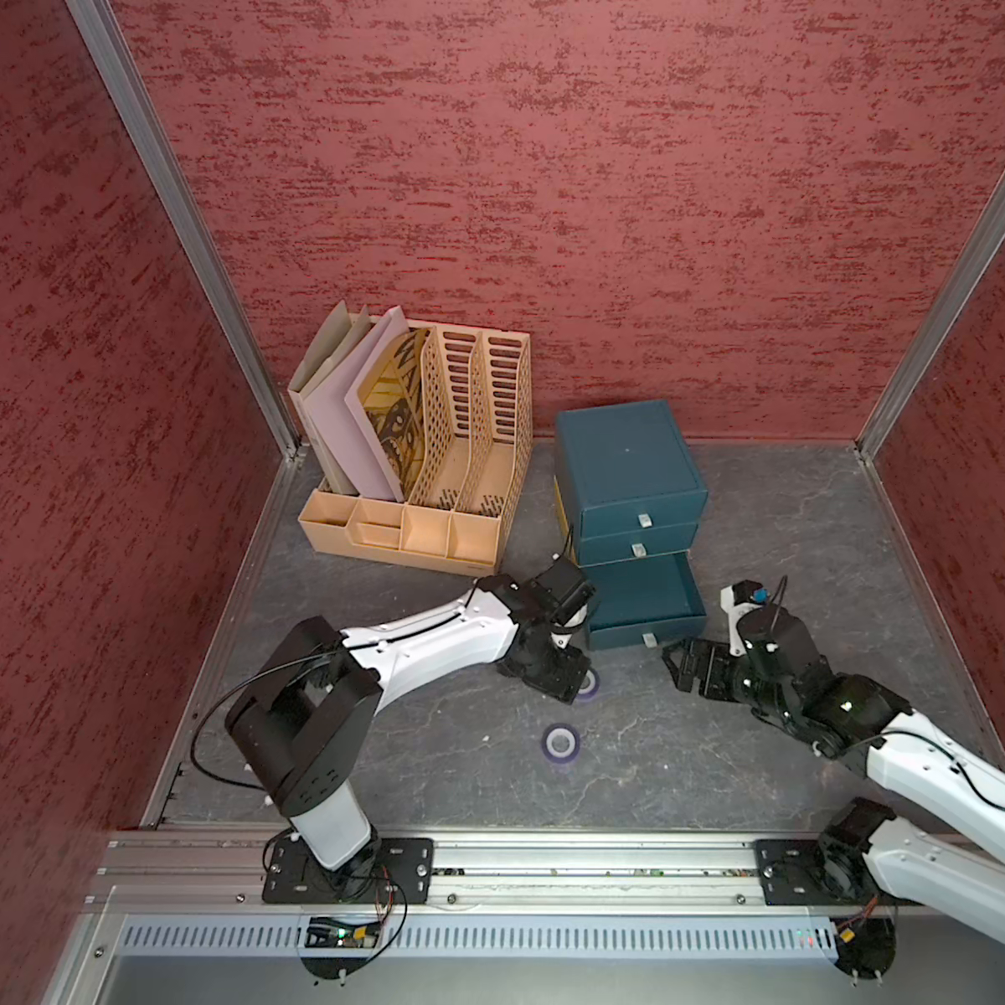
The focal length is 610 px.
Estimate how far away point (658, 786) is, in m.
0.829
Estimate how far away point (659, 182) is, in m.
0.868
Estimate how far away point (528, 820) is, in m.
0.797
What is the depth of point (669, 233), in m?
0.929
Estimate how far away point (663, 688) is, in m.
0.914
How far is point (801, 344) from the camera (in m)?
1.098
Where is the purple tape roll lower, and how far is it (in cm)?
(560, 743), 85.7 cm
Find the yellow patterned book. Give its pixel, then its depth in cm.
(393, 398), 98.7 cm
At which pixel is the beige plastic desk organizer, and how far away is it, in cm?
(481, 398), 112.0 cm
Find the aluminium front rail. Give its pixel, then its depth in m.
(494, 897), 0.748 m
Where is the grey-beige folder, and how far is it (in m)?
(343, 328), 0.968 m
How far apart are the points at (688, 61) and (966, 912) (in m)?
0.964
